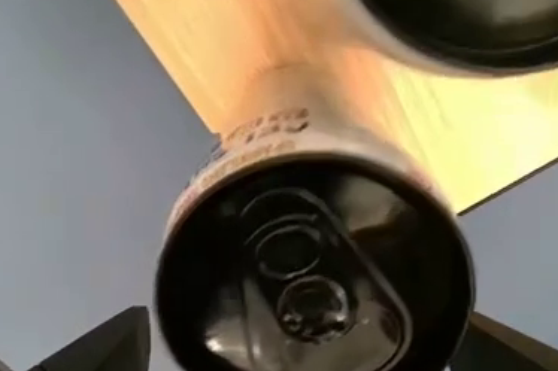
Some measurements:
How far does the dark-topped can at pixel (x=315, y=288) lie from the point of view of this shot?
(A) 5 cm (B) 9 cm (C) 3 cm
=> B
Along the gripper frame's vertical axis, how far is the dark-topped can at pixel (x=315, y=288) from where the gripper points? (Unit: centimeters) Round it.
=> 2 cm up.
